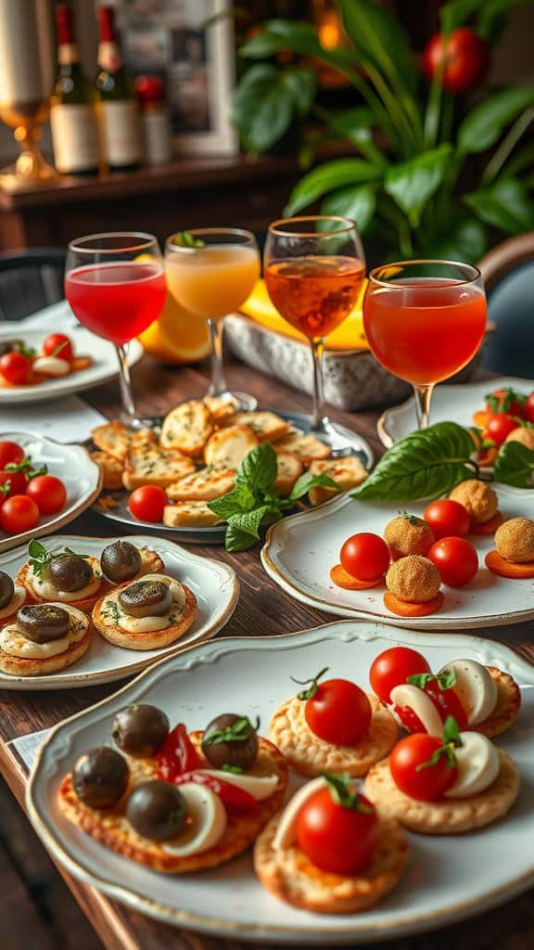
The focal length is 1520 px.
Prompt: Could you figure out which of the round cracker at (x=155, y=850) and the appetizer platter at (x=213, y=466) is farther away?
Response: the appetizer platter

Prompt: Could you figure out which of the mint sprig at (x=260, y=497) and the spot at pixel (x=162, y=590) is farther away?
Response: the mint sprig at (x=260, y=497)

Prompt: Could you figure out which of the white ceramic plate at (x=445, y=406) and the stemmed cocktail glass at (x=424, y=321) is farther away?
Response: the white ceramic plate

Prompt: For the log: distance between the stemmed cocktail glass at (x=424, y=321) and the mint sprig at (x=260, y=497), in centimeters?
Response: 17.3 centimeters

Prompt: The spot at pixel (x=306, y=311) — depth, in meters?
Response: 1.216 meters

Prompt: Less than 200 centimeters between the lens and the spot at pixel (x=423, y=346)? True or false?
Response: true

